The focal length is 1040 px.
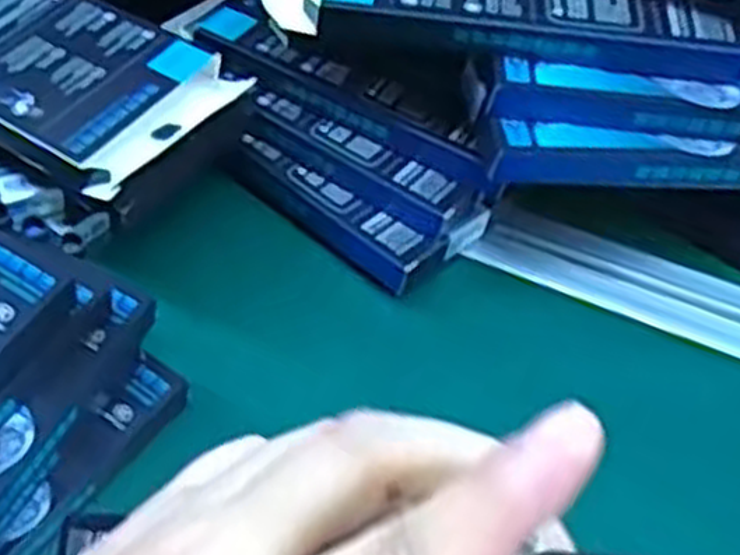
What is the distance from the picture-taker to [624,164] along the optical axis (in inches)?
17.61

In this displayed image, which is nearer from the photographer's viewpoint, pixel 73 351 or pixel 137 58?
pixel 73 351

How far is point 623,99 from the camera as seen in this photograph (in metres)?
0.448

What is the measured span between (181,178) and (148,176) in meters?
0.038

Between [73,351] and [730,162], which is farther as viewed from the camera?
[730,162]

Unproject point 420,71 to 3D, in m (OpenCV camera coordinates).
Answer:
(0.022, -0.096, 0.499)

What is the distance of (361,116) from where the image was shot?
0.494 m

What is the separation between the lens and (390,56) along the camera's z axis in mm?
503

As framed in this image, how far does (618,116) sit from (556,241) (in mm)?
89

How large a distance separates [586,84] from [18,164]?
0.803ft

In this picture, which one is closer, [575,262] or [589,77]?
[589,77]

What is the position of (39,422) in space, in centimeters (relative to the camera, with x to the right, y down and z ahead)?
(-11.8, 5.4, 36.8)

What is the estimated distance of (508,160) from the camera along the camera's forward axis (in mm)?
440

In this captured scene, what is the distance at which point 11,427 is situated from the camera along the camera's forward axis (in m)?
0.355

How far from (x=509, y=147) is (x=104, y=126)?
0.165m

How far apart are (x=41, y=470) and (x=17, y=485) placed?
0.043 feet

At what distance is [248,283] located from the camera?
1.597 ft

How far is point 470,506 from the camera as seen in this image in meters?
0.197

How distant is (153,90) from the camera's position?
44.4cm

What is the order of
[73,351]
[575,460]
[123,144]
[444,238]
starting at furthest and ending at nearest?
[444,238] → [123,144] → [73,351] → [575,460]

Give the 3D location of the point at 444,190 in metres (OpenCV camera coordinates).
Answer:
(0.031, -0.039, 0.487)

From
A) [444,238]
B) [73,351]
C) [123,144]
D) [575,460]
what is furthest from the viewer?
[444,238]

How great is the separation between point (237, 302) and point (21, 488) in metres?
0.152
